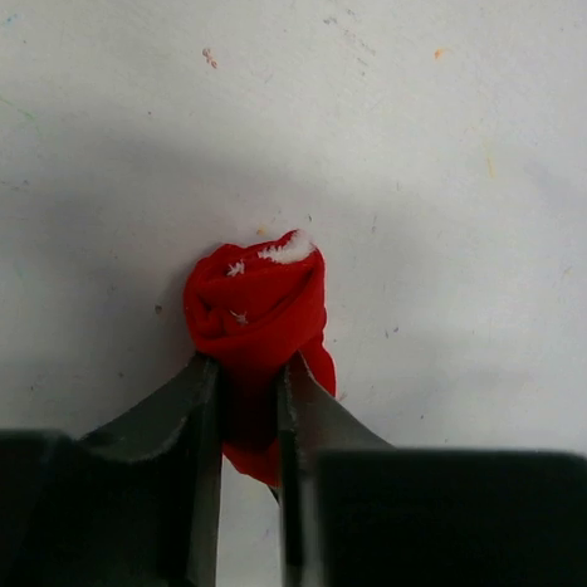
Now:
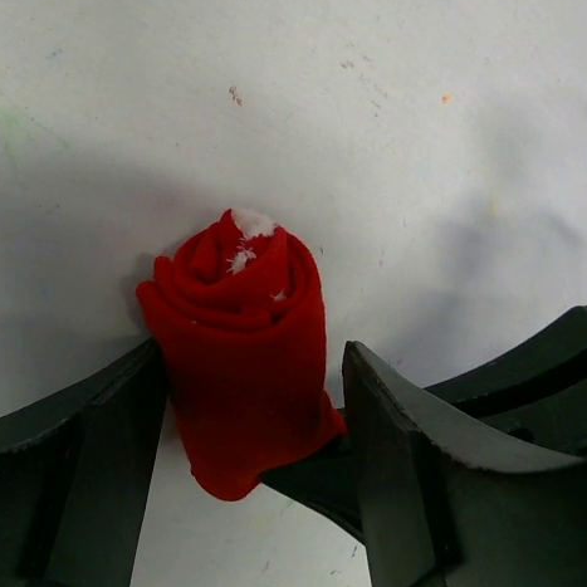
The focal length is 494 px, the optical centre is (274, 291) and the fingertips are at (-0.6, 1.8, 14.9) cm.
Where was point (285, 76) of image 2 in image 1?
[263, 34]
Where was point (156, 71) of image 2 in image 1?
[121, 34]
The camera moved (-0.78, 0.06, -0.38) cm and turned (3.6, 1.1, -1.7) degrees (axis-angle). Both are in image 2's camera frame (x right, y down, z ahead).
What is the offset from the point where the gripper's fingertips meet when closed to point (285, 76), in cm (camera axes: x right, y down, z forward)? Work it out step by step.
In image 1: (263, 34)
Lens distortion: small
Corrected for the turn = (263, 34) rotated by (-3.6, -1.1, 1.7) degrees = (261, 72)
Parallax in x = 261 − 285 = -24 px
Pixels from centre = 261 − 274 = -13 px
Depth = (focal length × move right − pixels from centre × move ahead) / parallax = (494 × (-0.78) − (-13) × (-0.38)) / (-24) = (-385.32 − 4.94) / (-24) = -390.26 / (-24) = 16.3 cm
Right of the camera = (x − centre x) × depth / focal length = (285 − 274) × 16.3 / 494 = 0.4 cm
Down from the camera = (y − centre y) × depth / focal length = (76 − 291) × 16.3 / 494 = -7.1 cm
From the fingertips = (right, down, depth) − fingertips = (0.4, -7.1, 16.3) − (-0.6, 1.8, 14.9) = (1.0, -8.9, 1.4) cm
Between the fingers? no
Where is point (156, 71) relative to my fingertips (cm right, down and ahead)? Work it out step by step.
In image 1: (121, 34)
Lens distortion: small
Corrected for the turn = (121, 34) rotated by (-3.6, -1.1, 1.7) degrees = (122, 66)
Parallax in x = 122 − 156 = -34 px
Pixels from centre = 122 − 274 = -152 px
Depth = (focal length × move right − pixels from centre × move ahead) / parallax = (494 × (-0.78) − (-152) × (-0.38)) / (-34) = (-385.32 − 57.76) / (-34) = -443.08 / (-34) = 13.0 cm
Right of the camera = (x − centre x) × depth / focal length = (156 − 274) × 13.0 / 494 = -3.1 cm
Down from the camera = (y − centre y) × depth / focal length = (71 − 291) × 13.0 / 494 = -5.8 cm
From the fingertips = (right, down, depth) − fingertips = (-3.1, -5.8, 13.0) − (-0.6, 1.8, 14.9) = (-2.5, -7.6, -1.9) cm
Between the fingers? no
